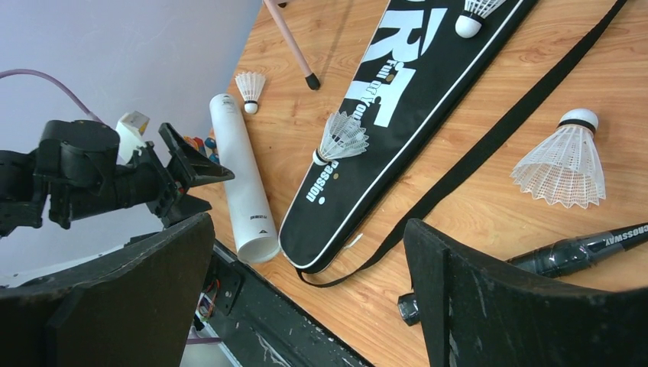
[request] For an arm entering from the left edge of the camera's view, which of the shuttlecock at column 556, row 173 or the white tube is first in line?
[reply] The white tube.
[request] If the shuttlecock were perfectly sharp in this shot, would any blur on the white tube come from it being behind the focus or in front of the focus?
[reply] Behind the focus.
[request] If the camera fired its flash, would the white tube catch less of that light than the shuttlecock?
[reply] Yes.
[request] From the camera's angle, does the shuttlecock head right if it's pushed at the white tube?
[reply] No.
